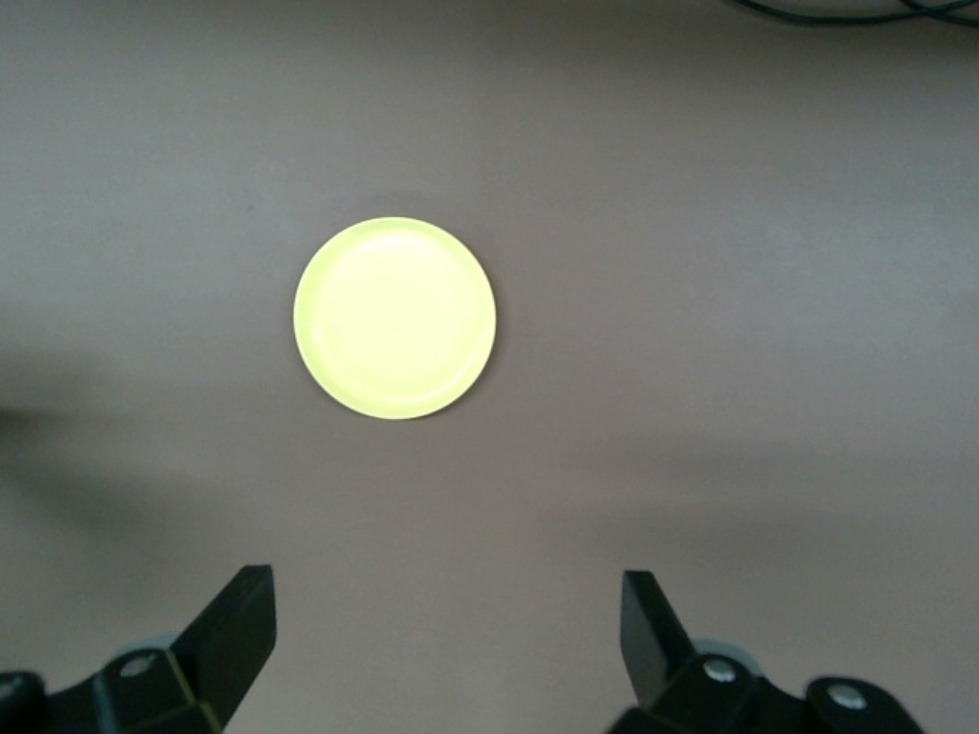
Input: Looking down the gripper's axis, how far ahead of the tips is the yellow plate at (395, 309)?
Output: roughly 0.40 m
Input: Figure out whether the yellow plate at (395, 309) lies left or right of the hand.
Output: left
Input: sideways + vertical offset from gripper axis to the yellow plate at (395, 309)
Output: 0.08 m left, then 0.07 m up
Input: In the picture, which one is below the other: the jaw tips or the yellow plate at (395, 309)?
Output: the jaw tips
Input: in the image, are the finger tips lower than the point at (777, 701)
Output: no
